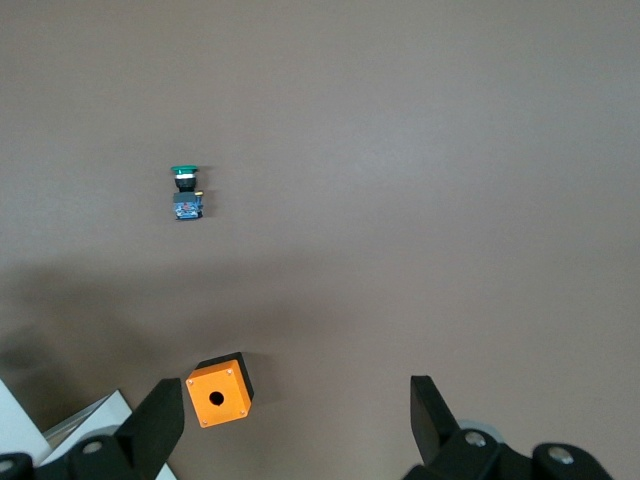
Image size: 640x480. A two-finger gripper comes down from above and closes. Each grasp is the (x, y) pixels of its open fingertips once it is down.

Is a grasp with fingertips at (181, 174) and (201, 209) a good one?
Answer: No

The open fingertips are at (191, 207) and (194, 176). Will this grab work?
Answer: No

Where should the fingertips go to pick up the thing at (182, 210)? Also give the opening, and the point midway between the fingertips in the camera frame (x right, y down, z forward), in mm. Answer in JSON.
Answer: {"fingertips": [[172, 192], [211, 192]], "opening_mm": 59, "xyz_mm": [-198, -75, 585]}

